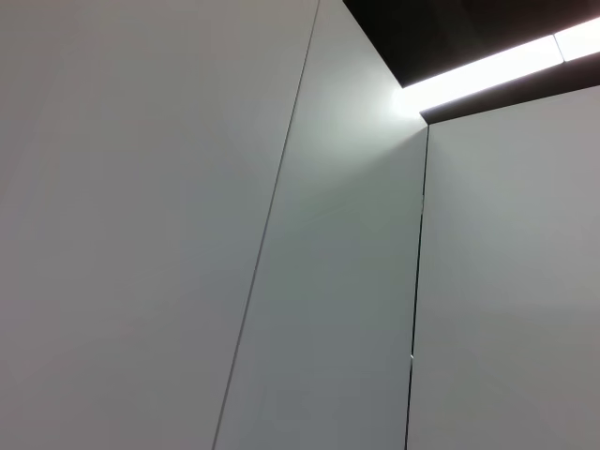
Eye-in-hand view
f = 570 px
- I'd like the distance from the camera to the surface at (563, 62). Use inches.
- 117.3 inches.
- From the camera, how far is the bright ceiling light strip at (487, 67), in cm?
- 315.1 centimeters.
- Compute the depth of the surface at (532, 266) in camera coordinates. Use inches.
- 36.3 inches.
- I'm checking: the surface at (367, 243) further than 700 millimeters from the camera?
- Yes.
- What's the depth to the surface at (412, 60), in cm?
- 357.9 centimeters.
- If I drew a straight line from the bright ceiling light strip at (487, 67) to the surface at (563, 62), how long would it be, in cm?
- 38.0 centimeters.
